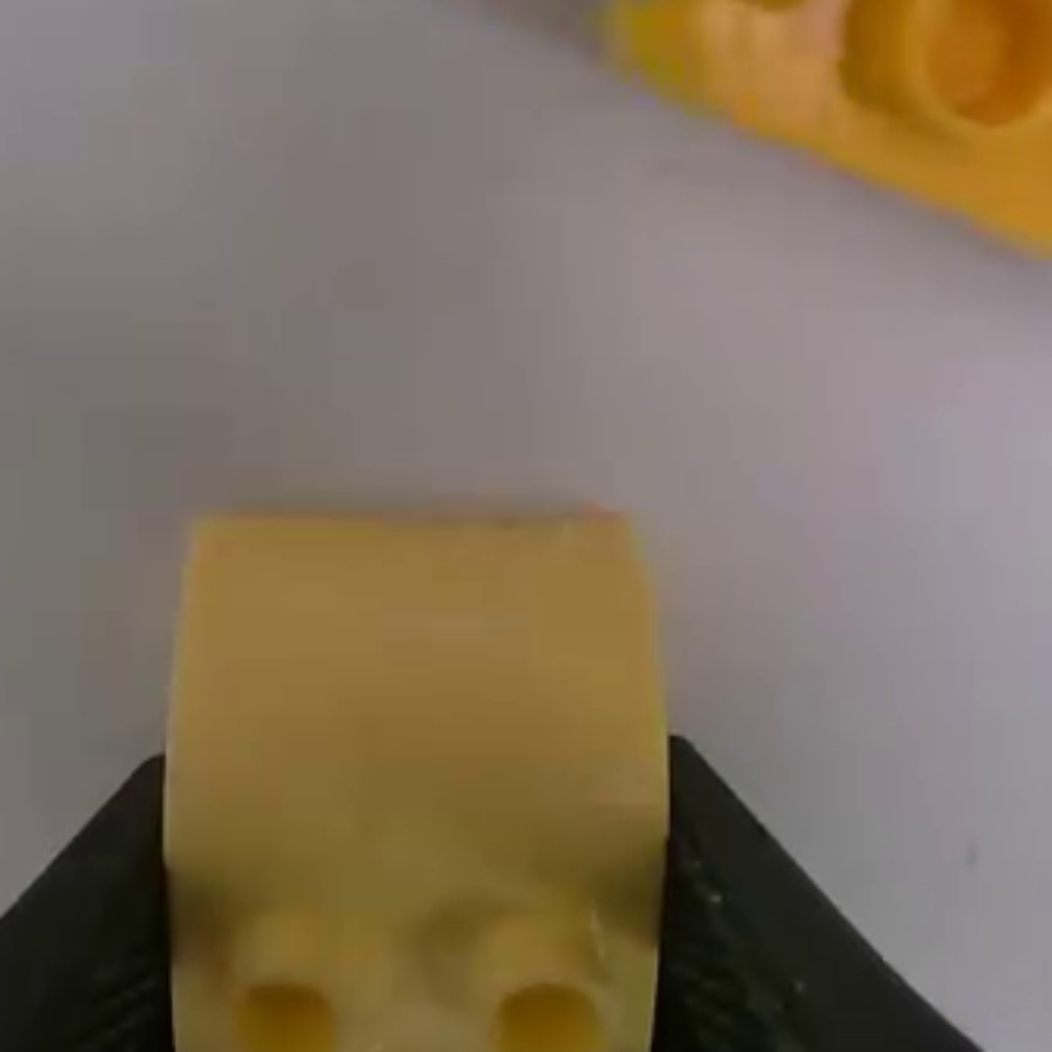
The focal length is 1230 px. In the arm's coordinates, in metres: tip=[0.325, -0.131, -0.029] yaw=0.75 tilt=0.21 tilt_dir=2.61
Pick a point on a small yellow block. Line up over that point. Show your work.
Small yellow block: at (414, 706)
Where the gripper would land: (415, 815)
Gap right in the image ≈ 0.000 m
Gap up in the image ≈ 0.018 m
Image right, in the arm's axes = (cos(yaw), sin(yaw)) = (cos(0.75), sin(0.75)) = (0.732, 0.682)
Image up, in the arm's axes = (-sin(yaw), cos(yaw)) = (-0.682, 0.732)
Move = gap right * image right + gap up * image up = 0.000 * (0.732, 0.682) + 0.018 * (-0.682, 0.732) = (-0.012, 0.013) m
Target = tip + move = (0.325, -0.131) + (-0.012, 0.013) = (0.313, -0.118) m
Distance to move = sqrt((-0.012)^2 + 0.013^2) = 0.018 m
Lined up to begin with (within 0.02 m)? 0.018 < 0.02, so yes
